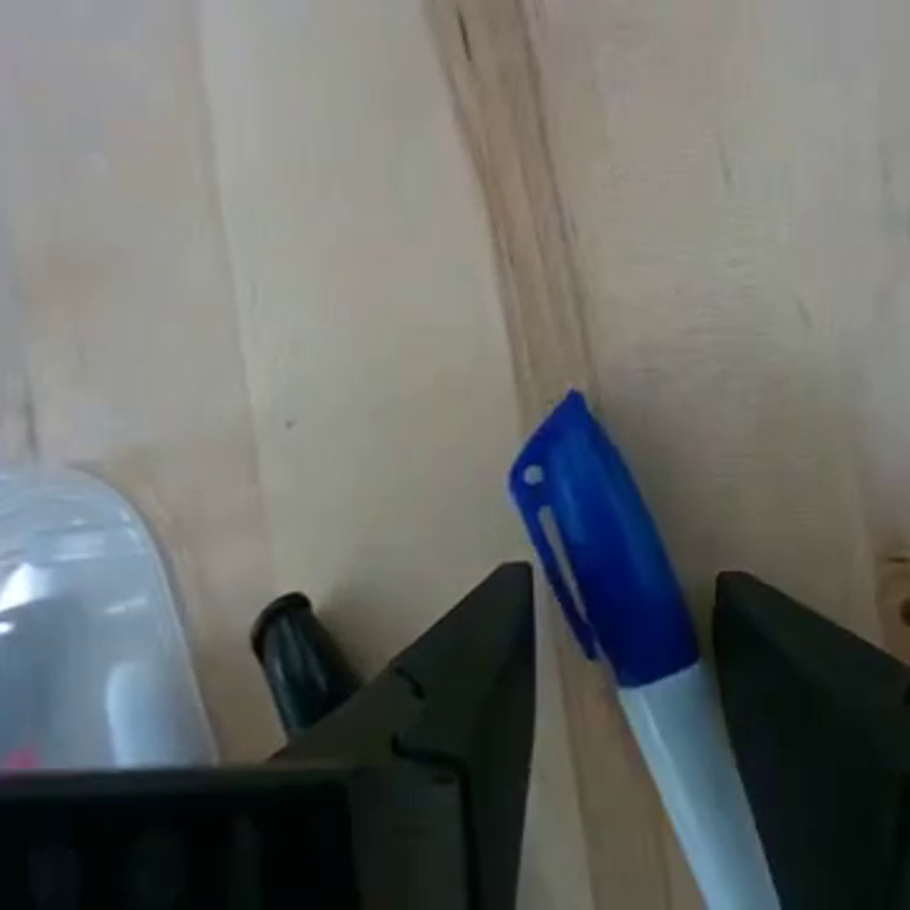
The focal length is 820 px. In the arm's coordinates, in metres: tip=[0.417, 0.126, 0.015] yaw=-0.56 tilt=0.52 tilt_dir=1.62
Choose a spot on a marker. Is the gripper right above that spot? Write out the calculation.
Marker: pixel (605, 595)
Where the gripper would land: (636, 605)
Error right in the image ≈ -0.002 m
Error up in the image ≈ 0.003 m
Image right, in the arm's axes = (cos(yaw), sin(yaw)) = (cos(-0.56), sin(-0.56)) = (0.847, -0.531)
Image up, in the arm's axes = (-sin(yaw), cos(yaw)) = (0.531, 0.847)
Move = error right · image right + error up · image up = -0.002 · (0.847, -0.531) + 0.003 · (0.531, 0.847) = (0.000, 0.004) m
Target = tip + move = (0.417, 0.126) + (0.000, 0.004) = (0.417, 0.130) m
Distance to move = √(0.000² + 0.004²) = 0.004 m
Lined up (within 0.02 m)? 0.004 < 0.02, so yes
